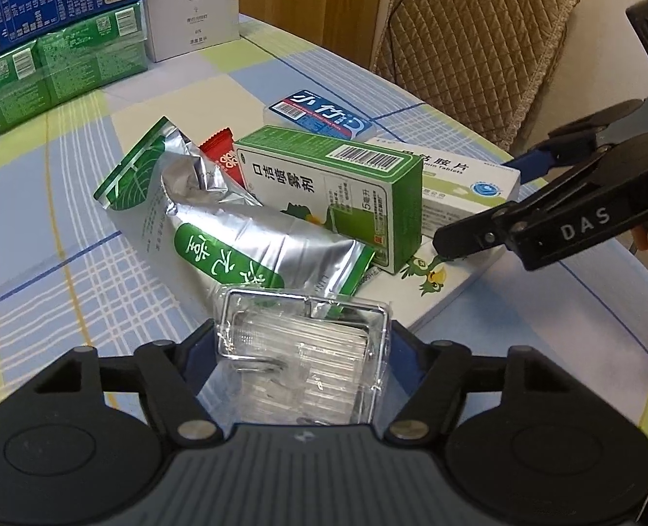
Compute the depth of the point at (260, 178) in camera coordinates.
about 20.6 cm
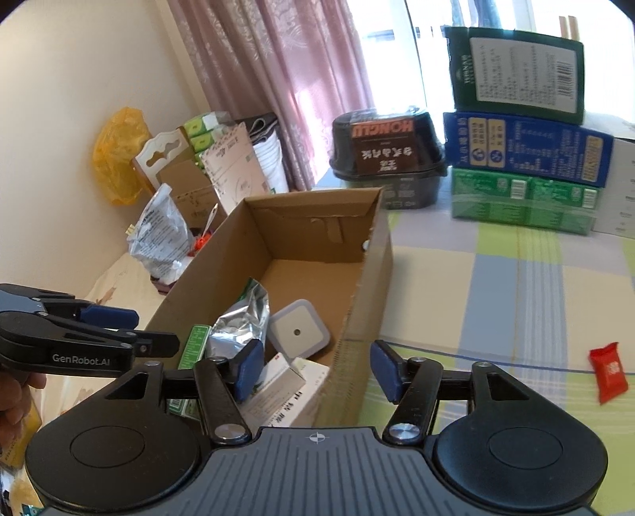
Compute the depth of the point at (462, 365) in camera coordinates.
about 29.1 cm
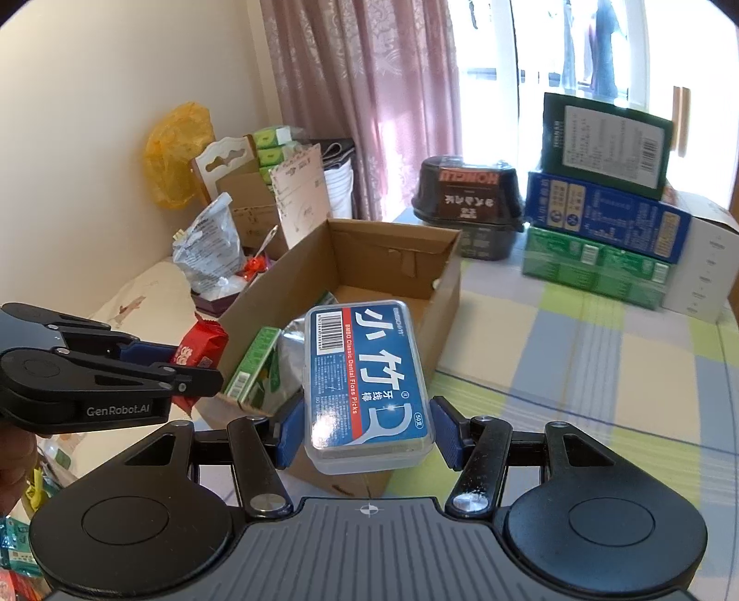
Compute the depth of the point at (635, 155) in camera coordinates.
about 32.6 cm
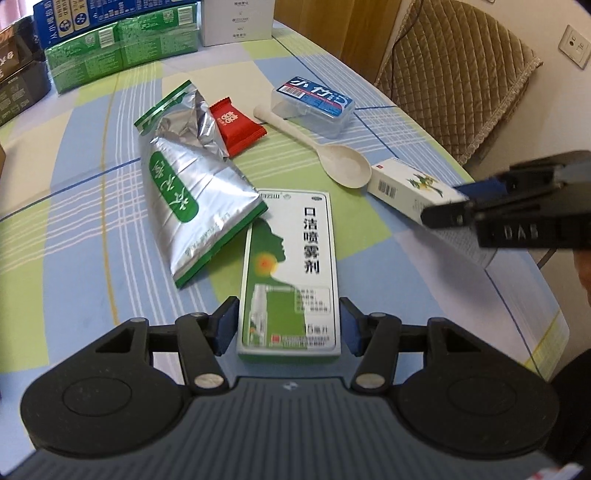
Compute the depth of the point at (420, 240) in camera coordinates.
about 21.8 cm
